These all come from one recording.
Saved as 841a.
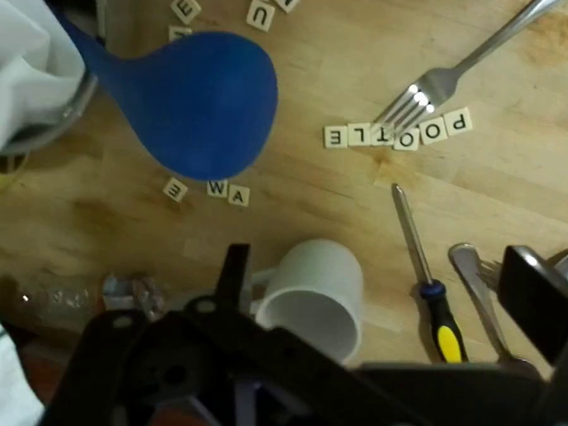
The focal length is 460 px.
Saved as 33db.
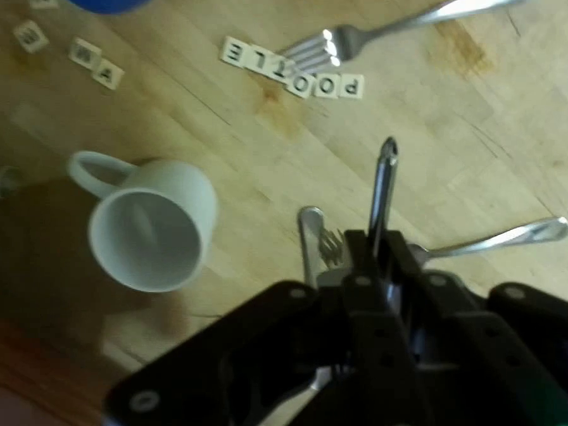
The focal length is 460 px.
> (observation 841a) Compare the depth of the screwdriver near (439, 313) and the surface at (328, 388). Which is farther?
The screwdriver near (439, 313) is deeper.
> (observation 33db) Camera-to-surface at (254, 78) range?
Estimated at 37.8 centimeters.
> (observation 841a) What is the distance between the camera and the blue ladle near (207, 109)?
Roughly 24.1 centimeters from the viewpoint.
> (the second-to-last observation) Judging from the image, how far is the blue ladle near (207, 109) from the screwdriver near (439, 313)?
The distance is about 29.5 centimeters.
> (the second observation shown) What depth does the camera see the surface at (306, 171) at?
Around 40.9 centimeters.
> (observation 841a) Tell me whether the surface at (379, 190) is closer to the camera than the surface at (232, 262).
no
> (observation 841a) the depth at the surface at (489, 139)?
About 36.4 centimeters from the camera.
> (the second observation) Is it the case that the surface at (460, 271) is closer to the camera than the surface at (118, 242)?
no
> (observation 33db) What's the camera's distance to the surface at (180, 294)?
Roughly 46.2 centimeters.
